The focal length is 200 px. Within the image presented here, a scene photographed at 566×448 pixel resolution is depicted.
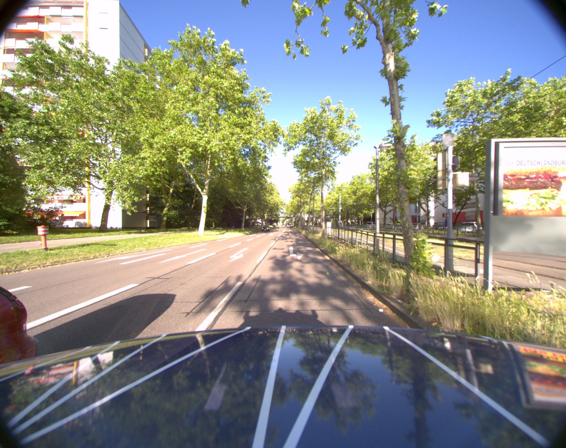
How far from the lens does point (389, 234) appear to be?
78.2 ft

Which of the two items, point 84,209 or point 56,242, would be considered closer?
point 56,242

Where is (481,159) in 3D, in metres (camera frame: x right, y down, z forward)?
(17.57, -5.90, 17.68)

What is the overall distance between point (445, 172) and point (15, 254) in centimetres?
1750

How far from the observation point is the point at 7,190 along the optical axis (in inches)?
533

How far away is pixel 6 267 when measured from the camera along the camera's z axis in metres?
7.56

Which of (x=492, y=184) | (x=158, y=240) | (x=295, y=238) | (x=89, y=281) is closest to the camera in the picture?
(x=492, y=184)

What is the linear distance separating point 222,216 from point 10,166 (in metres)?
39.3

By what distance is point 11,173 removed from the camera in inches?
543

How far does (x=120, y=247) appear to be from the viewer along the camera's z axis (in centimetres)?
1286

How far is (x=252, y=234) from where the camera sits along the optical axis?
32.8 meters

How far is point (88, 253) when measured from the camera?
1071 cm

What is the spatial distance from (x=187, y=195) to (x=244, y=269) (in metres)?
37.6

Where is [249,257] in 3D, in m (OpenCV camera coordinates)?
(-1.84, 1.65, 10.46)

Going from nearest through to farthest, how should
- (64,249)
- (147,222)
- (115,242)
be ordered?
1. (64,249)
2. (115,242)
3. (147,222)

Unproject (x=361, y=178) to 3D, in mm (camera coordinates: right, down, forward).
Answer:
(15916, -9741, 40772)

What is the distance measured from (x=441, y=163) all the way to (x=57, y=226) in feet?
91.0

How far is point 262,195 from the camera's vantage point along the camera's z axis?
1610 inches

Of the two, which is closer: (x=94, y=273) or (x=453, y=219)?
(x=453, y=219)

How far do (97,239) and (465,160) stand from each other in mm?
34449

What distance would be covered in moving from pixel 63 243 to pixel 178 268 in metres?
11.7

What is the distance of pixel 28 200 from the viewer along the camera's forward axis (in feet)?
46.2

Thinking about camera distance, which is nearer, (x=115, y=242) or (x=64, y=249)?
(x=64, y=249)
